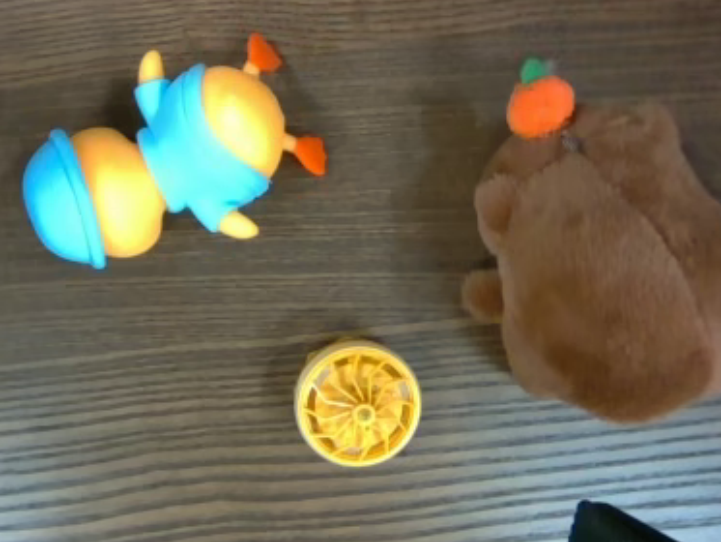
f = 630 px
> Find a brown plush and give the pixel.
(634,273)
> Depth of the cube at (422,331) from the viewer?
Not in frame
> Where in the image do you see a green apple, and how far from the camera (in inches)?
Can't see any green apple
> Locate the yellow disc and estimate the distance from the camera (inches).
(356,403), 9.9 inches
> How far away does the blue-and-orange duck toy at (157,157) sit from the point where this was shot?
8.8 inches
